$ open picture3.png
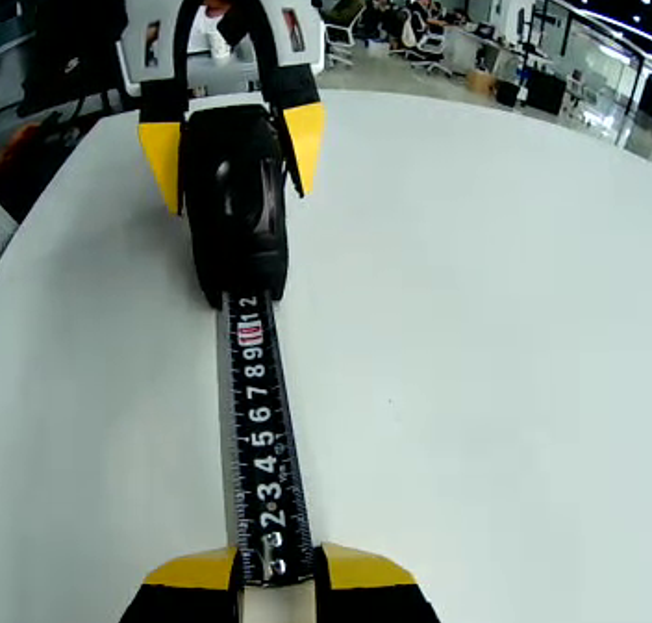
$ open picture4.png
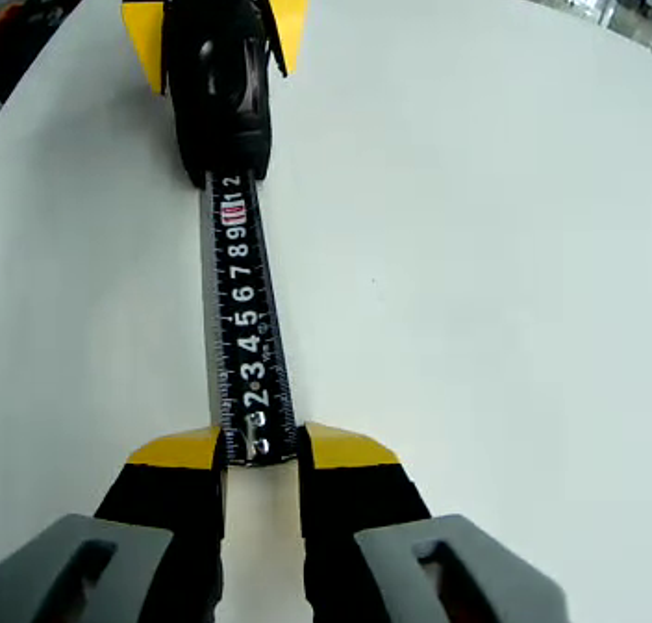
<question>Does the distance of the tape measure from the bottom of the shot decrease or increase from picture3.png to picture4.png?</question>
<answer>Increase.</answer>
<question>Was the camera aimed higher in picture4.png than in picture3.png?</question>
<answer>No.</answer>
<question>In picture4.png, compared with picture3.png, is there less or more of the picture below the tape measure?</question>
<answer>More.</answer>
